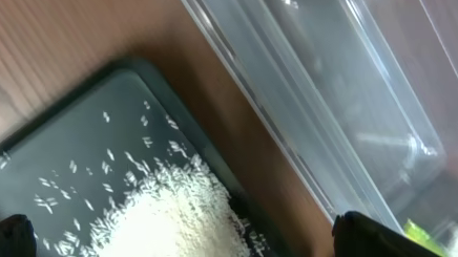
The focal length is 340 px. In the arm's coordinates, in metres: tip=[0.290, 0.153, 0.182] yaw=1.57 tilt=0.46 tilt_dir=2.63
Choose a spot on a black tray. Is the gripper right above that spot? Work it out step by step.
Black tray: pixel (91, 131)
Where the gripper would land: (124, 139)
Error right in the picture ≈ -0.026 m
Error up in the picture ≈ 0.006 m
Picture right, in the arm's axes = (cos(yaw), sin(yaw)) = (cos(1.57), sin(1.57)) = (0.001, 1.000)
Picture up, in the arm's axes = (-sin(yaw), cos(yaw)) = (-1.000, 0.001)
Move = error right * picture right + error up * picture up = -0.026 * (0.001, 1.000) + 0.006 * (-1.000, 0.001) = (-0.006, -0.026) m
New position = tip + move = (0.290, 0.153) + (-0.006, -0.026) = (0.284, 0.127) m
Distance to move = sqrt((-0.006)^2 + (-0.026)^2) = 0.027 m
Lined up (within 0.02 m)? 0.027 >= 0.02, so no
